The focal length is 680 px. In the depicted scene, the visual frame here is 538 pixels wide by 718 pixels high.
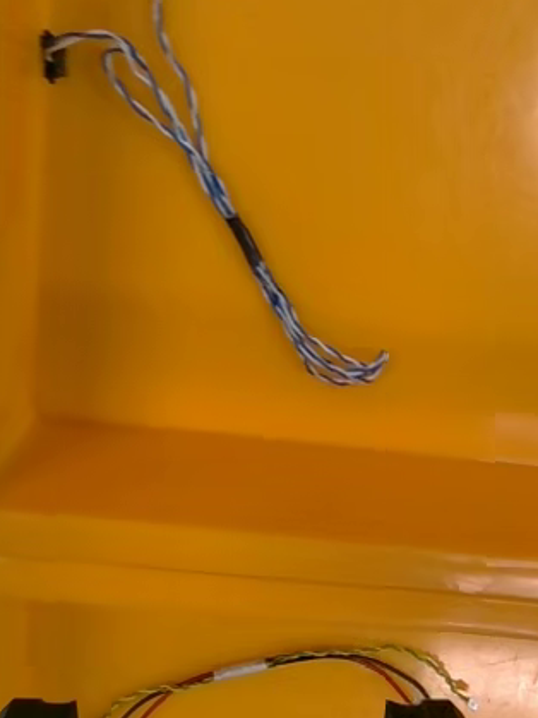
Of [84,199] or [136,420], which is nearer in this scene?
[84,199]

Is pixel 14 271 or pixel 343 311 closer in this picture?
pixel 14 271

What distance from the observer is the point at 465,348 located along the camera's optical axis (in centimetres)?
25.6

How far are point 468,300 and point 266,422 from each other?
0.087 meters

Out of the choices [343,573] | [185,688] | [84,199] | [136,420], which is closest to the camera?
[343,573]

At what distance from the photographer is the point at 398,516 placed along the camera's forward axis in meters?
0.223

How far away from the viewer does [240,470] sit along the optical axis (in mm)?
237

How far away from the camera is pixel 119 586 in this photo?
0.657 feet

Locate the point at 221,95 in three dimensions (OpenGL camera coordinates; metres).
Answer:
(-0.016, 0.086, -0.225)

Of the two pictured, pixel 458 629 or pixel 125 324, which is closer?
pixel 458 629

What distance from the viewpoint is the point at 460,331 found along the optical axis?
254mm

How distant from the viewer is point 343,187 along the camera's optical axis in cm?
23.6

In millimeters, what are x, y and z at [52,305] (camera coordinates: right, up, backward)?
(-78, 19, -240)

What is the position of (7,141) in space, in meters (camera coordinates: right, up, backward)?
(-0.075, 0.063, -0.193)

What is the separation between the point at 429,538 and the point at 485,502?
3.8cm

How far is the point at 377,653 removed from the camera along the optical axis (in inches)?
11.41

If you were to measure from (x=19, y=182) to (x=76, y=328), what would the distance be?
0.056m

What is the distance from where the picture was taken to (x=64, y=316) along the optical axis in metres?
0.241

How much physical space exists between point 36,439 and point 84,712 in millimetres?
138

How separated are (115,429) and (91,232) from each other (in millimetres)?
73

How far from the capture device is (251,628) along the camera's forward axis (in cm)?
28.2

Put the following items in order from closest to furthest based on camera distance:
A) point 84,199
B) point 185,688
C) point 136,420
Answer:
1. point 84,199
2. point 136,420
3. point 185,688

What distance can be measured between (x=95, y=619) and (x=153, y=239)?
16.0 cm
